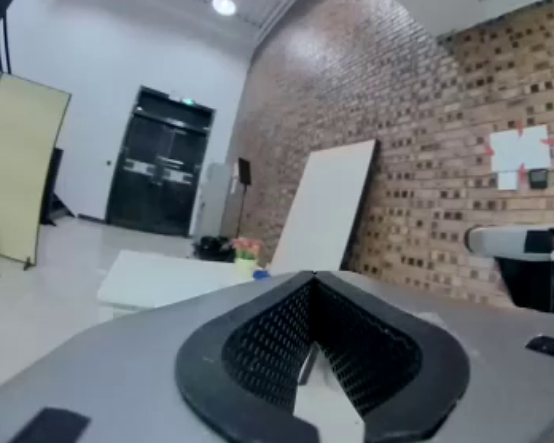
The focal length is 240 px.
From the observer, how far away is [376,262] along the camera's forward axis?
5.399 ft

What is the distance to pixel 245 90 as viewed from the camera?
5561 millimetres

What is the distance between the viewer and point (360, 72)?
1.885 meters

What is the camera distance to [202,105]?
5.509m

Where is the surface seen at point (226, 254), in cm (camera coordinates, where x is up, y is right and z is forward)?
(-57.7, -86.5, 430.1)

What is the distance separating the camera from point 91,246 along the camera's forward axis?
11.354 ft

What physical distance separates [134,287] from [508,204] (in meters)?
1.679

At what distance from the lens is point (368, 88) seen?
1.786 metres

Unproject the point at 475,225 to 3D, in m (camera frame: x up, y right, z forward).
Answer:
(-0.080, 1.026, 1.045)

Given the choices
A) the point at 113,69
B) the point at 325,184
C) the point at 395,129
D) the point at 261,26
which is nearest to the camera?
the point at 395,129

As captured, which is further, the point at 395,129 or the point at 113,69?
the point at 113,69

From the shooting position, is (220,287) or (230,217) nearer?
(220,287)

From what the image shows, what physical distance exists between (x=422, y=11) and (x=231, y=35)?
6101 millimetres

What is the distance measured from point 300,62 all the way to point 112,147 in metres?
4.502

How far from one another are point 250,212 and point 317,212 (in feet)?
6.638

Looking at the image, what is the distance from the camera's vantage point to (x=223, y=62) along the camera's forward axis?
17.949ft

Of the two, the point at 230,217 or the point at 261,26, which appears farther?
the point at 261,26

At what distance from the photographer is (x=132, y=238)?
184.86 inches

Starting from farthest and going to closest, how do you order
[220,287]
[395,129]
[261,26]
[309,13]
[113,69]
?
[261,26], [113,69], [309,13], [395,129], [220,287]

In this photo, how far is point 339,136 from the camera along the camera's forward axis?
82.98 inches

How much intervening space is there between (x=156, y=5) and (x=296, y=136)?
18.178ft

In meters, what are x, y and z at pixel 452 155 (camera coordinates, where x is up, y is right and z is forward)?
(0.338, 1.027, 1.150)

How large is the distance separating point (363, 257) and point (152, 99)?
5724 millimetres
